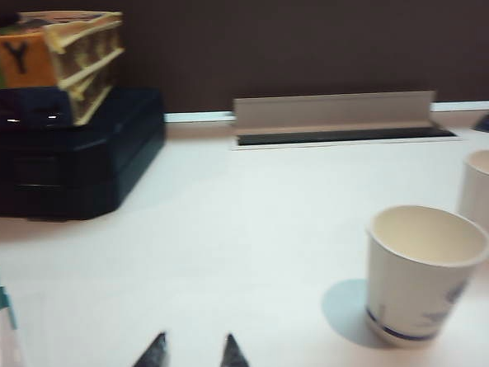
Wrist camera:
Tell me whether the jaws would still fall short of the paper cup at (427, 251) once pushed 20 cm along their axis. no
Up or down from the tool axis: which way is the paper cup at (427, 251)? Move the gripper down.
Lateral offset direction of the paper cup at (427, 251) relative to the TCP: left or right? The paper cup at (427, 251)? right.
